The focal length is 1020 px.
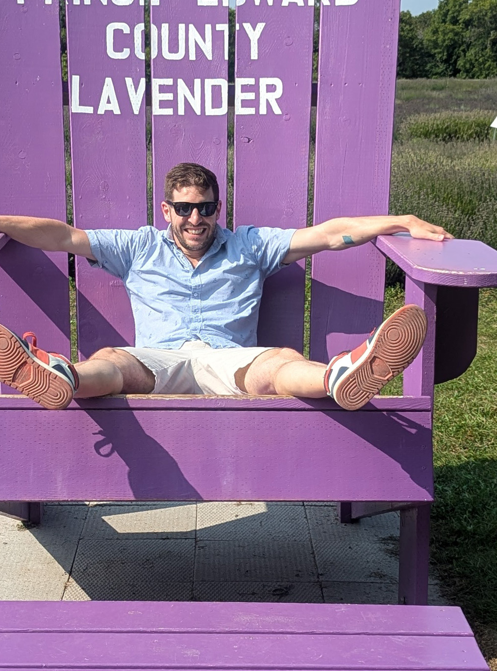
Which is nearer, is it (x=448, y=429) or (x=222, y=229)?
(x=222, y=229)

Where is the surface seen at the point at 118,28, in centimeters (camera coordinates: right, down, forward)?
(-40, -94, 311)

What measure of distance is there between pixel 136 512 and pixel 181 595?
0.65 metres

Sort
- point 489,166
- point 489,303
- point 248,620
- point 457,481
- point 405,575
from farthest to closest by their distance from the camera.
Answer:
1. point 489,166
2. point 489,303
3. point 457,481
4. point 405,575
5. point 248,620

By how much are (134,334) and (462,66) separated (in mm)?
56651

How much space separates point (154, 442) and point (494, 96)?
20.8m

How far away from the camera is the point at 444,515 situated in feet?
11.8

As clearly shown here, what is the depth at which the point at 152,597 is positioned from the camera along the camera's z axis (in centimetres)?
296

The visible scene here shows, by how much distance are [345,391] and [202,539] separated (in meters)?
1.40

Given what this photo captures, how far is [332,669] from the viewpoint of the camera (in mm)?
1963

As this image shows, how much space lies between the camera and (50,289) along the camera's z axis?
3.16m

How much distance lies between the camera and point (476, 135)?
14446mm

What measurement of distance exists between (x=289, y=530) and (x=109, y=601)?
4.06 ft

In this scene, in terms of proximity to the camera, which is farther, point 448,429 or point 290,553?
point 448,429

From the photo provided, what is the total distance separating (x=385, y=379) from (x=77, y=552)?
151cm

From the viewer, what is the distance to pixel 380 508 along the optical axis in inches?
115

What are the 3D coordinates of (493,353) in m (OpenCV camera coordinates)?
(1.30, 0.10, 5.49)

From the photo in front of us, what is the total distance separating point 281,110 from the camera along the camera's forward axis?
3.17 metres

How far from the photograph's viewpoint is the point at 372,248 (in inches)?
126

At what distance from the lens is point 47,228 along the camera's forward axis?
289 centimetres

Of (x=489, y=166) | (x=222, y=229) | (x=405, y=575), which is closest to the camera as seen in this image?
(x=405, y=575)

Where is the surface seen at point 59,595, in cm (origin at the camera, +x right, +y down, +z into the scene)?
(-56, 77, 296)

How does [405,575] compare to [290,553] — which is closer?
[405,575]
